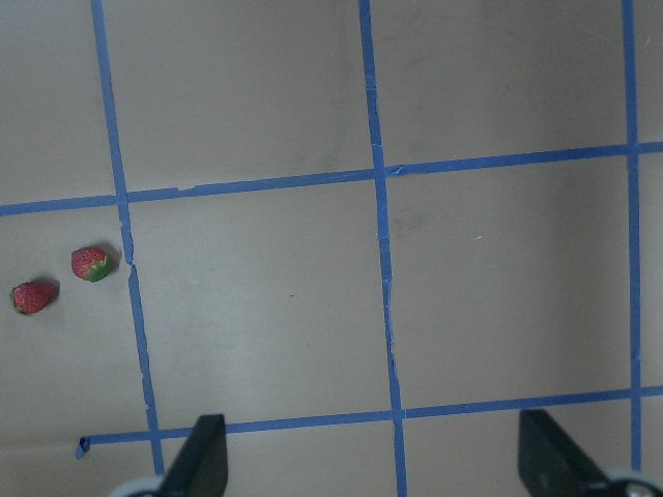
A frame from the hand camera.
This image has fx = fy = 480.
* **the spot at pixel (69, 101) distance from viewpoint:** 43.8 centimeters
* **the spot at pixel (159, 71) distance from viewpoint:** 43.4 centimeters
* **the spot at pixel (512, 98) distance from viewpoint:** 43.8 centimeters
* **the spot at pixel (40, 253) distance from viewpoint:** 46.0 centimeters
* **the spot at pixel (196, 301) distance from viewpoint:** 46.7 centimeters
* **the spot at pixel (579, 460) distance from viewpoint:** 11.5 centimeters
